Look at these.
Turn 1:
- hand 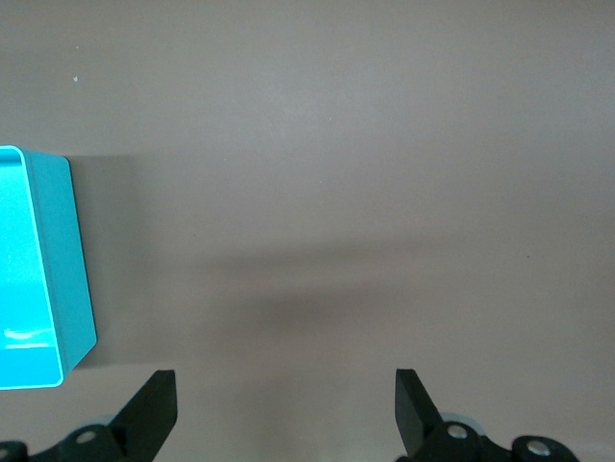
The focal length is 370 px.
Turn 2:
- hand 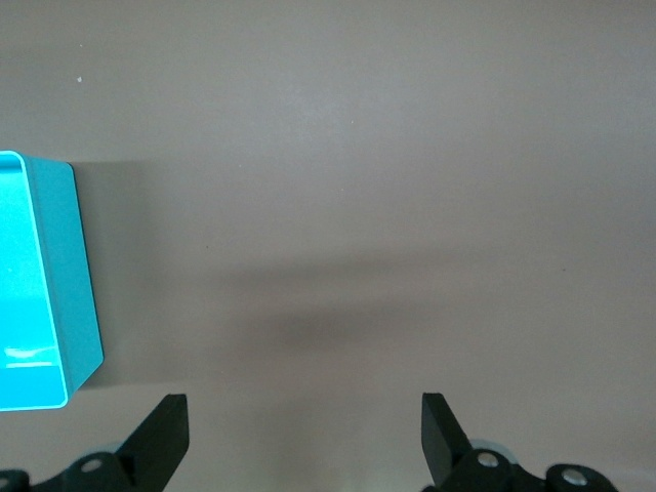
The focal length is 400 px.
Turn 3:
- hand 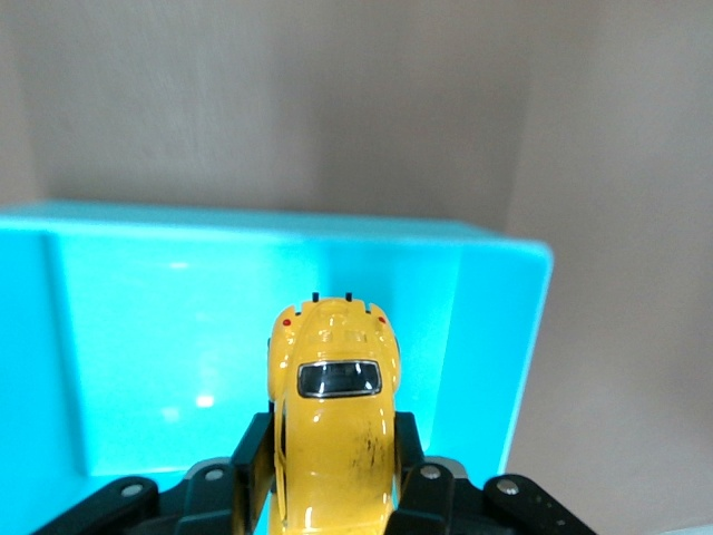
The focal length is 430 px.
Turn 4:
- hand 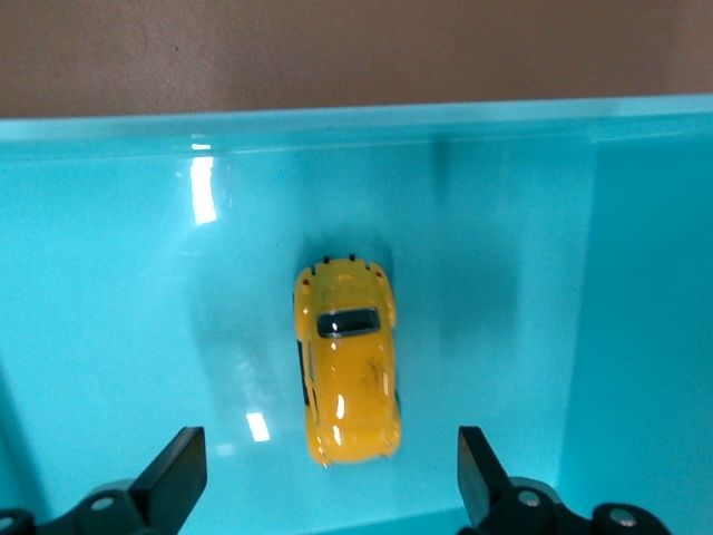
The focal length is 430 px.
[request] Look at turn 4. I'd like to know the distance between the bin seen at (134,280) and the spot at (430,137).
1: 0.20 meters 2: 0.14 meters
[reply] 2: 0.14 meters
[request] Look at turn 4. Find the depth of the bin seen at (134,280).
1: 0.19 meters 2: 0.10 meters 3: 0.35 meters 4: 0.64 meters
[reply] 1: 0.19 meters
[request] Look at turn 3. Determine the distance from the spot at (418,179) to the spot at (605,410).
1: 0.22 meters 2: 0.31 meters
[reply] 2: 0.31 meters
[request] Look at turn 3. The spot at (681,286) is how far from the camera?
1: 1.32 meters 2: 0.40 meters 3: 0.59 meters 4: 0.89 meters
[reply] 2: 0.40 meters
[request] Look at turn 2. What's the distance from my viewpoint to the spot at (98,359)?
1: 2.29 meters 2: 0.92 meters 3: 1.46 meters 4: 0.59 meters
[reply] 4: 0.59 meters
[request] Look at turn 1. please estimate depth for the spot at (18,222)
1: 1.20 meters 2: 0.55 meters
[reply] 2: 0.55 meters
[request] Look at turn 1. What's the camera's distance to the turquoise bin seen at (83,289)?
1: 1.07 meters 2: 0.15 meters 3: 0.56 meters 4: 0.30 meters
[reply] 3: 0.56 meters
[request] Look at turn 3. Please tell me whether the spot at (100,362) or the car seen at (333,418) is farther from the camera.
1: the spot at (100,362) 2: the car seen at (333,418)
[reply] 1: the spot at (100,362)
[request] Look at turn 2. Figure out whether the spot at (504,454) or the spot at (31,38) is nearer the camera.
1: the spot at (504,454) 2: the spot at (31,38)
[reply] 2: the spot at (31,38)
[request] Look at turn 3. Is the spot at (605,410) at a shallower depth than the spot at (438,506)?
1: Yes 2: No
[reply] 2: No
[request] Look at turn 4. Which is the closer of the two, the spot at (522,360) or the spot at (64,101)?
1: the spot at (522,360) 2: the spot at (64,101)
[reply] 2: the spot at (64,101)
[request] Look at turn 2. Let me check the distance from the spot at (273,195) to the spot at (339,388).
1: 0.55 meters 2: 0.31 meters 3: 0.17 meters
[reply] 2: 0.31 meters
